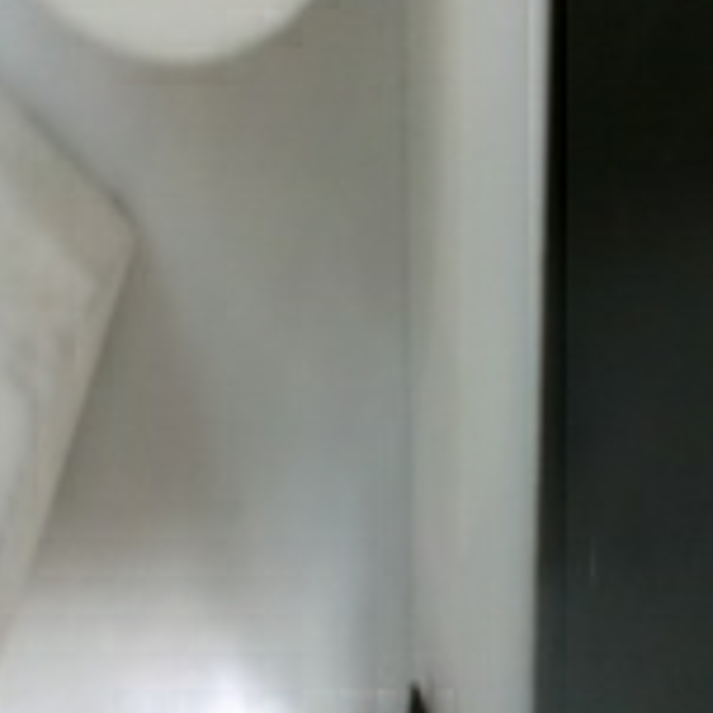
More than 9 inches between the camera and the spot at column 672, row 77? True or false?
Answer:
false
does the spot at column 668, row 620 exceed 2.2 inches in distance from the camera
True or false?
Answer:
true
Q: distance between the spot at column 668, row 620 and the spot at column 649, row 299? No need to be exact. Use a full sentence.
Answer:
The distance separating the spot at column 668, row 620 and the spot at column 649, row 299 is roughly 1 inch.
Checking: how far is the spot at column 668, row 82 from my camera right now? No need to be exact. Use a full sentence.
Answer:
Along the camera's viewing axis, the spot at column 668, row 82 is 4 inches out.
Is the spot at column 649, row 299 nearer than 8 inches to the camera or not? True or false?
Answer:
true
